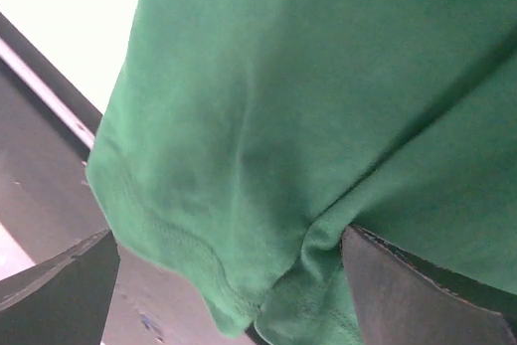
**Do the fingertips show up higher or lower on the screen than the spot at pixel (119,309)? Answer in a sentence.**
The fingertips are higher in the shot.

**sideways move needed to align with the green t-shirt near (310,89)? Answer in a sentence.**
Measured sideways from the fingers, the position of the green t-shirt near (310,89) is 1.2 inches to the right.

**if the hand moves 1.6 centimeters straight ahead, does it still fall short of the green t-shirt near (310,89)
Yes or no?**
yes

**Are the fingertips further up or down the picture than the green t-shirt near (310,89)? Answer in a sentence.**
In the picture, the fingertips appear further down.

